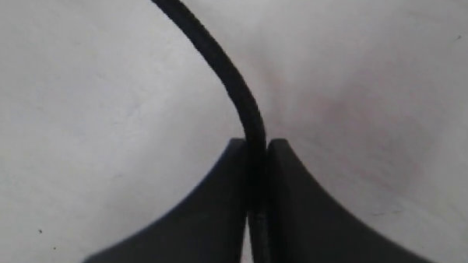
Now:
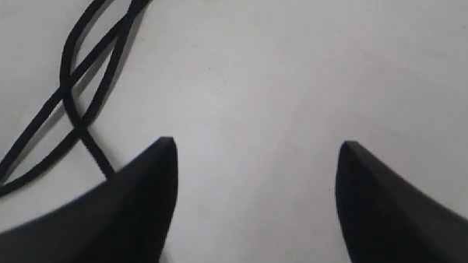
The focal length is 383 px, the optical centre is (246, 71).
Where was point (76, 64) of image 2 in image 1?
out of view
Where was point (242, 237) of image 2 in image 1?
[310, 104]
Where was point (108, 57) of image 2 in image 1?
out of view
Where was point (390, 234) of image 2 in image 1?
on the gripper
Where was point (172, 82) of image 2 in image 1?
out of view
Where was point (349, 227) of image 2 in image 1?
on the gripper
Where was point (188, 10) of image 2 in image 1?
out of view
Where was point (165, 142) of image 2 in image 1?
on the gripper
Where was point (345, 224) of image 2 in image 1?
on the gripper
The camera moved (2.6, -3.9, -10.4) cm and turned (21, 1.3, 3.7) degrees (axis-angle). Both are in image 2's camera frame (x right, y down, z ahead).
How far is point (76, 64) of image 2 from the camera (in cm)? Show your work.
In image 1: out of view, so can't triangulate
Depth ≈ 26.8 cm
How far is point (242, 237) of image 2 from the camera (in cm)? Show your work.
In image 1: (310, 104)
Lens distortion: small
Without the rotation = (310, 104) rotated by (-21, -1.3, -3.7) degrees = (314, 252)
Parallax in x = 314 − 242 = 72 px
Pixels from centre = 314 − 246 = 68 px
Depth = (focal length × move right − pixels from centre × move ahead) / parallax = (383 × 2.6 − 68 × (-10.4)) / 72 = (995.8 − (-707.2)) / 72 = 1703 / 72 = 23.7 cm
